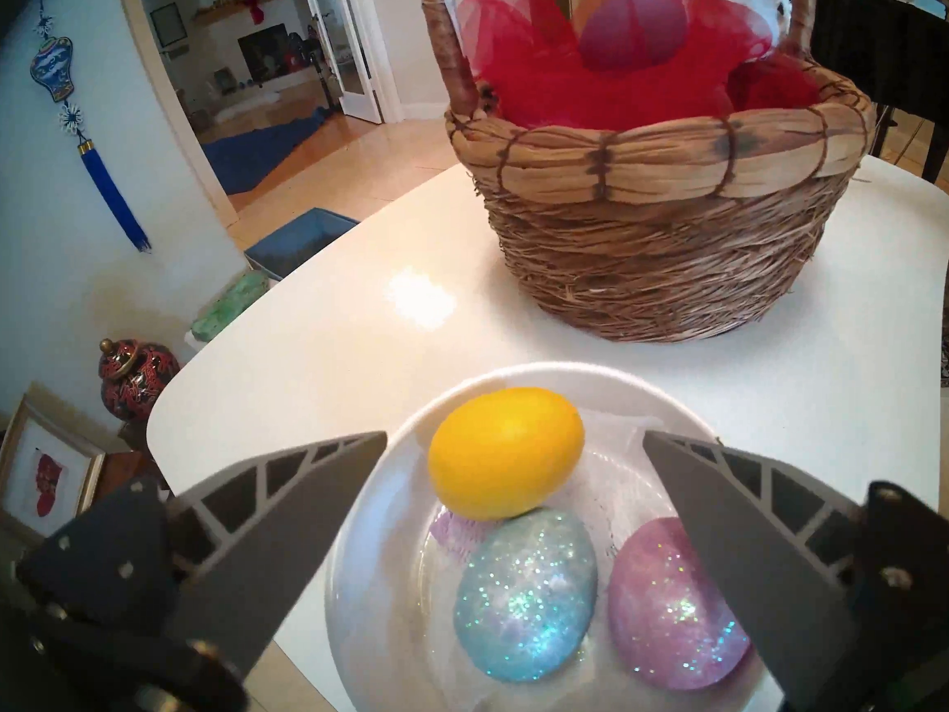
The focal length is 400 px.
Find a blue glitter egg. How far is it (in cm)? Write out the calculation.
Position in the image: (526, 595)
Endpoints: (510, 681), (543, 508)
Span in pixels = sqrt((543 - 510)^2 + (681 - 508)^2) = 176 px
Real span ≈ 4.9 cm
Distance from the camera = focal length * real span / span in pixels = 400 * 4.9 / 176 = 11.1 cm
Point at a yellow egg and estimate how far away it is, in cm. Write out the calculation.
Position in the image: (504, 450)
Endpoints: (429, 473), (584, 433)
Span in pixels = sqrt((584 - 429)^2 + (473 - 433)^2) = 160 px
Real span ≈ 5.1 cm
Distance from the camera = focal length * real span / span in pixels = 400 * 5.1 / 160 = 12.7 cm
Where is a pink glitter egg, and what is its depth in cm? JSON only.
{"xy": [679, 637], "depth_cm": 8.7}
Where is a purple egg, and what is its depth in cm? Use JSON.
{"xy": [639, 26], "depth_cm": 16.5}
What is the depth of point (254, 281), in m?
1.14
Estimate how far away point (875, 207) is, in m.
0.30
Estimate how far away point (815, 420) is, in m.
0.18
